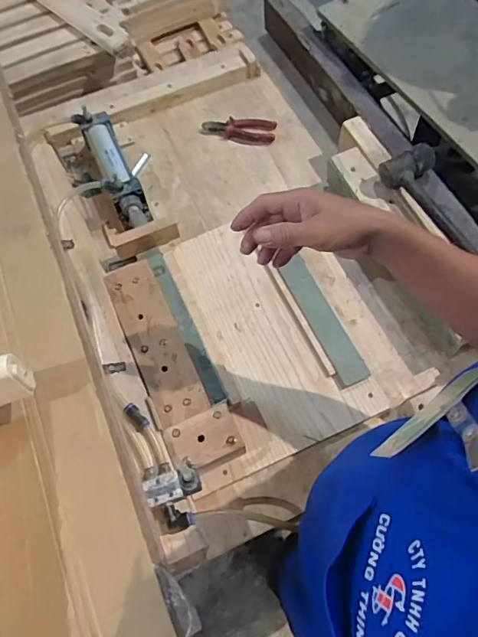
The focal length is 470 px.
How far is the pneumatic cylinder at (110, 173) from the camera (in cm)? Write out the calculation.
Edges: (84, 106), (141, 225)
Real size across the view ≈ 25.6 cm
Size in the image = √((141 − 84)² + (225 − 106)²) = 132 px
Distance = focal length × real size / size in the image = 470 × 25.6 / 132 = 91.2 cm
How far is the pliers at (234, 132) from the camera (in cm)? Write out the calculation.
Edges: (201, 130), (275, 132)
Real size across the view ≈ 15.7 cm
Size in the image = √((275 − 201)² + (132 − 130)²) = 74 px
Distance = focal length × real size / size in the image = 470 × 15.7 / 74 = 99.7 cm
